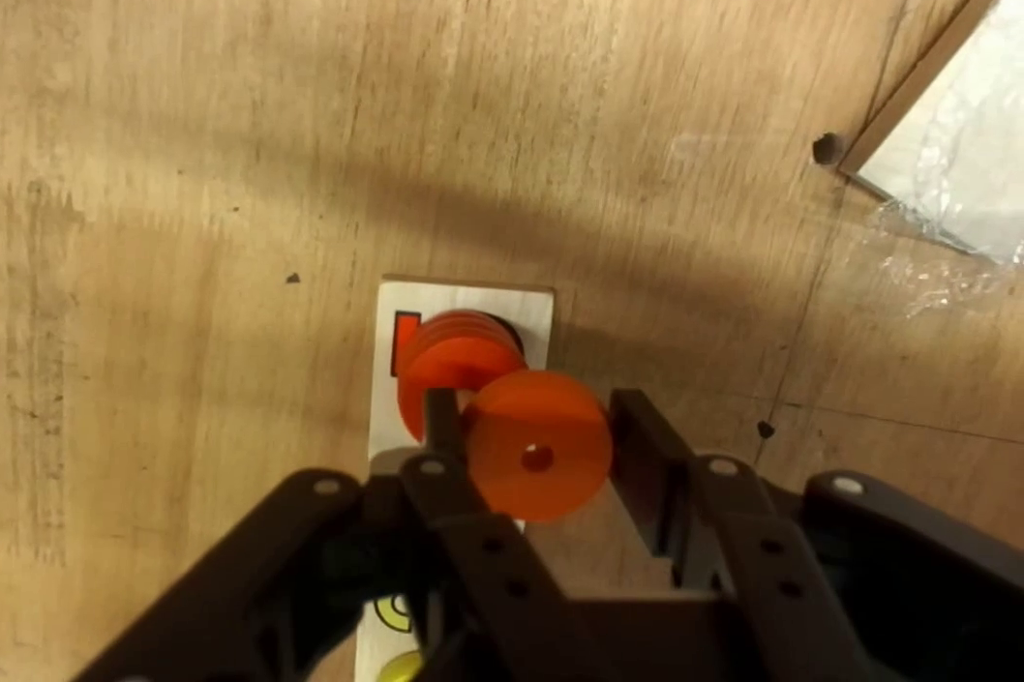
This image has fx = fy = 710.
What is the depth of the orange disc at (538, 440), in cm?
16.1
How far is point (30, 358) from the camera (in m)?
0.24
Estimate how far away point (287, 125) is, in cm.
21.5
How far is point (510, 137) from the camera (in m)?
0.21
